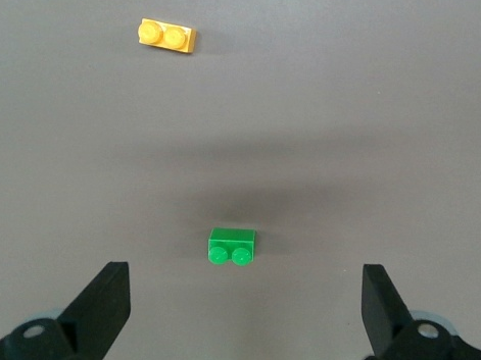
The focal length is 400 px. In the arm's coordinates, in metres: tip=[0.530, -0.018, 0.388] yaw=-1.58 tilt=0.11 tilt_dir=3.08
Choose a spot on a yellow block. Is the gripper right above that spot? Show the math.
Yellow block: at (154, 33)
Going straight down, the gripper lands at: (266, 111)
Offset right in the picture ≈ -0.132 m
Offset up in the picture ≈ 0.110 m
Picture right, in the arm's axes = (cos(yaw), sin(yaw)) = (cos(-1.58), sin(-1.58)) = (-0.009, -1.000)
Picture up, in the arm's axes = (-sin(yaw), cos(yaw)) = (1.000, -0.009)
Move = offset right × picture right + offset up × picture up = -0.132 × (-0.009, -1.000) + 0.110 × (1.000, -0.009) = (0.111, 0.131) m
New position = tip + move = (0.530, -0.018) + (0.111, 0.131) = (0.641, 0.113) m
Distance to move = √(0.111² + 0.131²) = 0.172 m
Lined up (within 0.02 m)? 0.172 ≥ 0.02, so no
